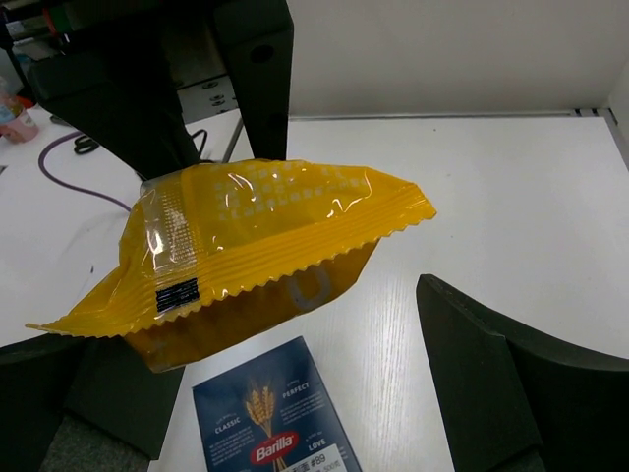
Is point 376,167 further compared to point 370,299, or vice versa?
point 376,167

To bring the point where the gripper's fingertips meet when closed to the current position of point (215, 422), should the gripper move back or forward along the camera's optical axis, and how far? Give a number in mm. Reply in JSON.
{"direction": "forward", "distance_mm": 256}

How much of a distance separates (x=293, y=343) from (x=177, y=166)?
1.102 feet

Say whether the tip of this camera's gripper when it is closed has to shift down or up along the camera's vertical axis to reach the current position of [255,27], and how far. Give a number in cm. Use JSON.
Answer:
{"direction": "up", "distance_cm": 7.4}

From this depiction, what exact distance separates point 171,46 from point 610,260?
0.623 meters

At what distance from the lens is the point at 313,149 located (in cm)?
75.2

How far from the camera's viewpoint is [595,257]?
1.778 feet

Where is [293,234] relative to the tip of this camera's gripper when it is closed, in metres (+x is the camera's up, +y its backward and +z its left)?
(0.019, 0.051, 0.002)

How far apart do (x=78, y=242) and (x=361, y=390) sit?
0.555m

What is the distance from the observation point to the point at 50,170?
2.686 feet

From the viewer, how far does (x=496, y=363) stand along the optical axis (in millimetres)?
81

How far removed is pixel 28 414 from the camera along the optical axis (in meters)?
0.065

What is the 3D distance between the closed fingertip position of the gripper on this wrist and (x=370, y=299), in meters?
0.411

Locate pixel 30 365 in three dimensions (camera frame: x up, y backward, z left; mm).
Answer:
(-23, -66, 50)

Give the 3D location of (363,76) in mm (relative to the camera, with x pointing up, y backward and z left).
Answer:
(316, -774, -80)

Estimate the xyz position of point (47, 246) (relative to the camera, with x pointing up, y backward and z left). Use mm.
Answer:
(-23, -684, 494)

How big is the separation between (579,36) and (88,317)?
83.8 centimetres

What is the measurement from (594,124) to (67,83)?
839mm

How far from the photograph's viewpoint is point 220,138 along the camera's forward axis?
31.37 inches

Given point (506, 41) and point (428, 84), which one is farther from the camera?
point (428, 84)

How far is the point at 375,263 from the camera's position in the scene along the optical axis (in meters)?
0.581

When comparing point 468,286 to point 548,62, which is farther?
point 548,62

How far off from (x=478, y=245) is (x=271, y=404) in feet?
1.219

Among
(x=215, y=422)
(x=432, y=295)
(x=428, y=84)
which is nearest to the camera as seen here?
(x=432, y=295)

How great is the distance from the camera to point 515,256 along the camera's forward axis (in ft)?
1.833

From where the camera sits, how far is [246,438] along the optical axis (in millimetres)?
390

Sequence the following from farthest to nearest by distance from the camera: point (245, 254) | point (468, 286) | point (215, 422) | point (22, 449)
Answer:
point (468, 286) > point (215, 422) > point (245, 254) > point (22, 449)
